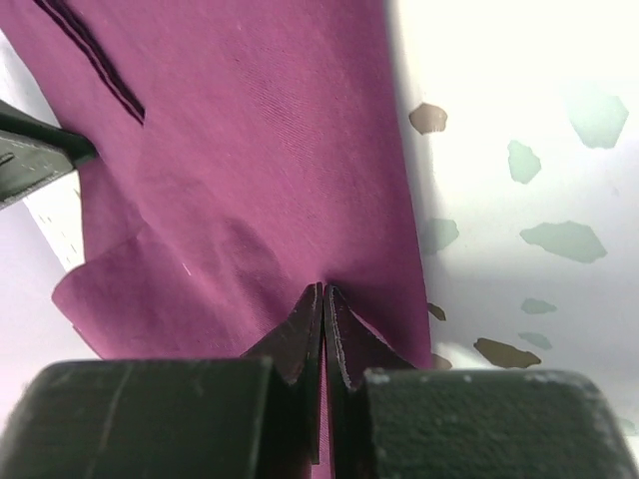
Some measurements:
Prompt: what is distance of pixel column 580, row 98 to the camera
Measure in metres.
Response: 0.073 metres or so.

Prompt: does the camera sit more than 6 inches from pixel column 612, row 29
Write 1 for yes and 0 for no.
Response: 0

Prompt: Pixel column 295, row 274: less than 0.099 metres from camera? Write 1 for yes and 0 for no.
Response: 0

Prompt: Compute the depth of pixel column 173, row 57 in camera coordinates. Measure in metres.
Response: Somewhere near 0.148 metres.

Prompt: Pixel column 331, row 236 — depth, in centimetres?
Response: 13.4 centimetres, roughly.

